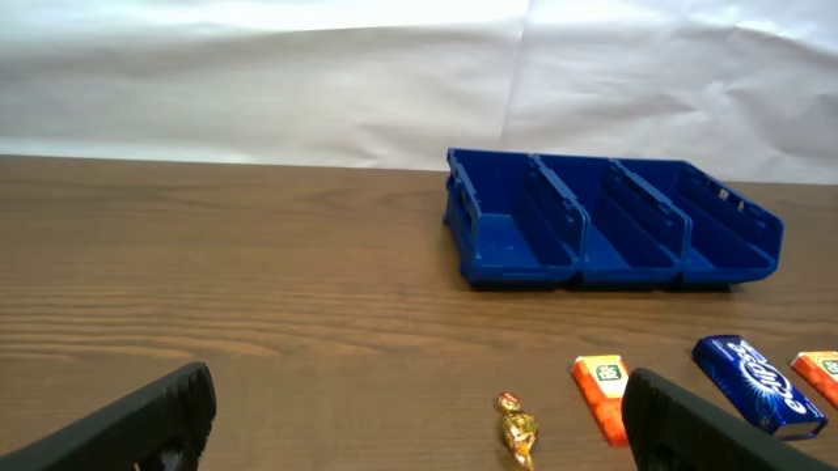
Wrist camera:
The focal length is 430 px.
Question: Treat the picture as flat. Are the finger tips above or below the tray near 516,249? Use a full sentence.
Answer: The finger tips appear below the tray near 516,249 in the picture.

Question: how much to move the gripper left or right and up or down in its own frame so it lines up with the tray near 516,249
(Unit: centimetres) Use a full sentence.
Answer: The sideways and vertical offset from the gripper's axis to the tray near 516,249 is 9.3 cm to the right and 14.2 cm down.

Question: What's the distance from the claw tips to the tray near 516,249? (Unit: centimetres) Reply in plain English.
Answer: Straight-line range from the fingertips to the tray near 516,249: 37.9 cm.

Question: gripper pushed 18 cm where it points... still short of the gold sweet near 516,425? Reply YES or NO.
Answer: NO

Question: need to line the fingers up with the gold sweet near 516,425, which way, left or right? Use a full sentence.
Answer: To grasp the gold sweet near 516,425, the jaws have to slide right.

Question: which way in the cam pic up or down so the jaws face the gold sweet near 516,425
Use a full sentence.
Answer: To aim directly at the gold sweet near 516,425, the end effector must shift, in its own camera frame, down.

